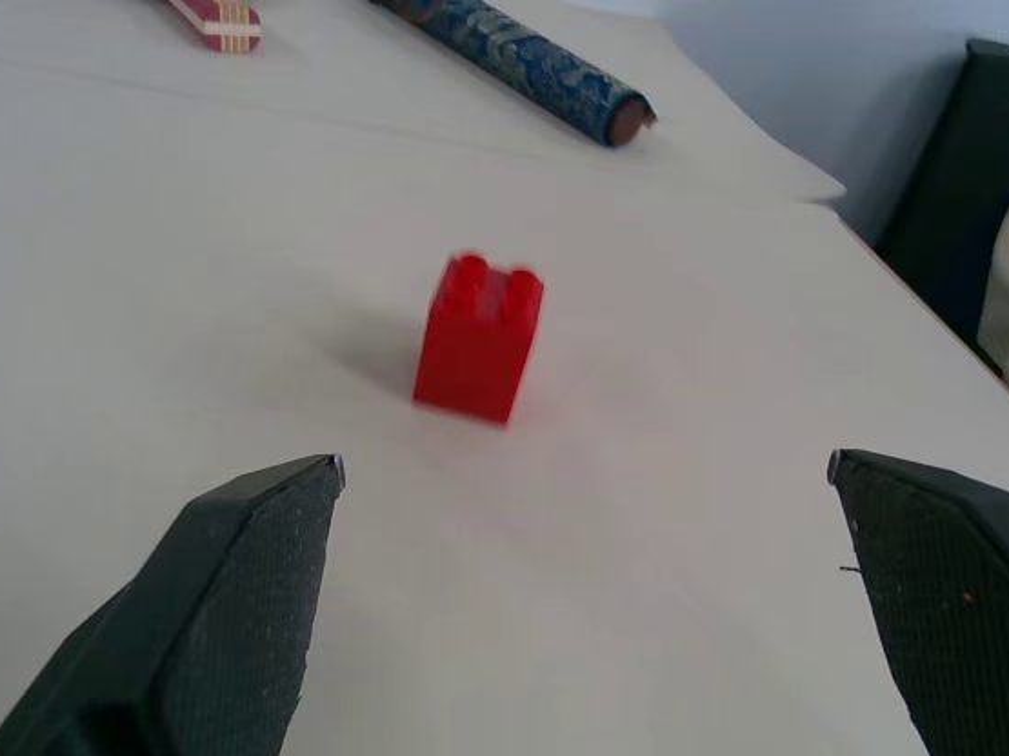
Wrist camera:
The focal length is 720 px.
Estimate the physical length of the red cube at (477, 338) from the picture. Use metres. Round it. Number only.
0.05
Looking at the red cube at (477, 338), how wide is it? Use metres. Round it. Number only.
0.03
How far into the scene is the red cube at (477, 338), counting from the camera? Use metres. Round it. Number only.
0.21
